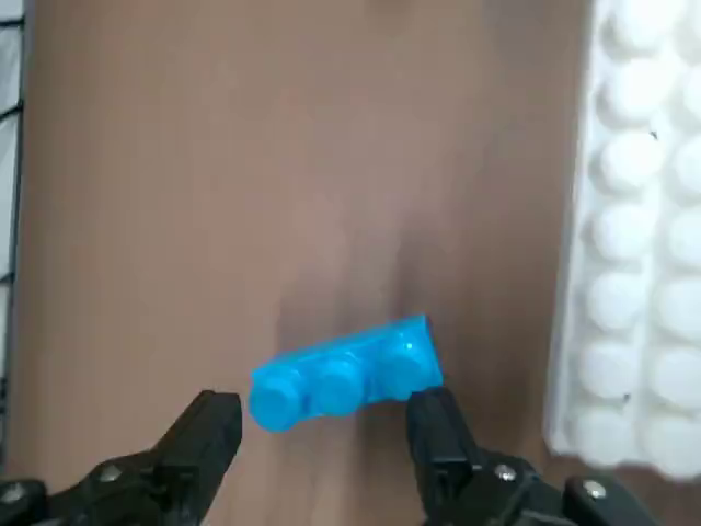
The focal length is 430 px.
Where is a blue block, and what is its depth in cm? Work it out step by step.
Pixel: (345, 374)
Opposite edges: (249, 403), (435, 351)
Span in pixels = √((435 − 249)² + (403 − 351)²) = 193 px
Physical span ≈ 9.2 cm
Depth = focal length × physical span / span in pixels = 430 × 9.2 / 193 = 20.5 cm
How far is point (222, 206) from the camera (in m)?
0.263
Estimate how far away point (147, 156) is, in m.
0.272
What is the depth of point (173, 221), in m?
0.269
